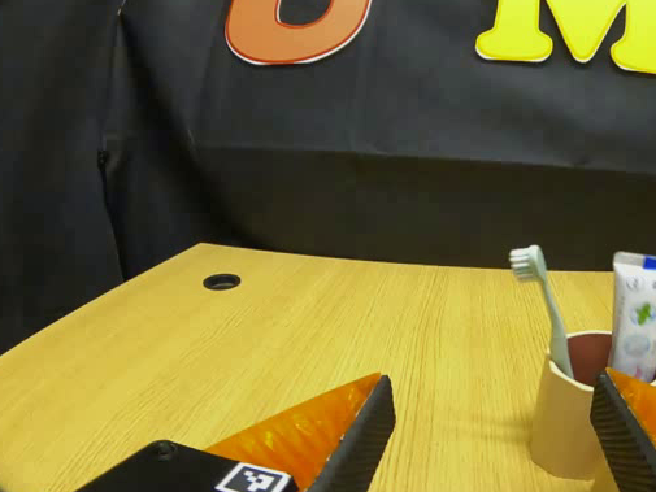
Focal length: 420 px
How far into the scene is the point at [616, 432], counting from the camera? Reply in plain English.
The depth of the point at [616, 432] is 3.6 in.

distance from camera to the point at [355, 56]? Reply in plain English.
The point at [355, 56] appears at a camera distance of 21.0 in.

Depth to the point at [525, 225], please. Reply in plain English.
The point at [525, 225] is at a depth of 20.1 in.

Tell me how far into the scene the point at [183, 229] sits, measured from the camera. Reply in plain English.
Looking through the camera, the point at [183, 229] is about 29.0 in away.

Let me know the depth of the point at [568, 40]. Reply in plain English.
The point at [568, 40] has a depth from the camera of 16.6 in.

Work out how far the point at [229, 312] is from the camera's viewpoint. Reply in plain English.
The distance between the camera and the point at [229, 312] comes out to 18.3 in.

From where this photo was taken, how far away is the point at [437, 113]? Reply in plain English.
From the lens, the point at [437, 113] is about 20.1 in away.

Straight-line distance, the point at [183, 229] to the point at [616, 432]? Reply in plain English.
Taking depth into account, the point at [183, 229] and the point at [616, 432] are 29.1 in apart.

